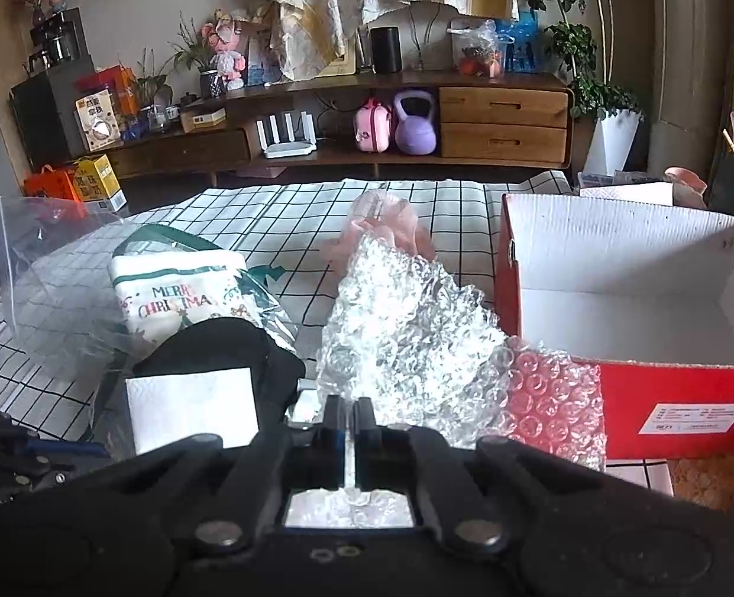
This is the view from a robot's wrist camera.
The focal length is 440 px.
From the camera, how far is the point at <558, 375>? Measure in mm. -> About 184 millimetres from the camera.
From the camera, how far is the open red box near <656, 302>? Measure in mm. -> About 382 millimetres from the camera.
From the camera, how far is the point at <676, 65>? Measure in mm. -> About 1136 millimetres from the camera.
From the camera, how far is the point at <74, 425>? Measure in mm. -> About 331 millimetres from the camera.
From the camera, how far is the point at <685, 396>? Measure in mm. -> About 205 millimetres from the camera.
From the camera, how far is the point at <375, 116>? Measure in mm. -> About 1617 millimetres from the camera.
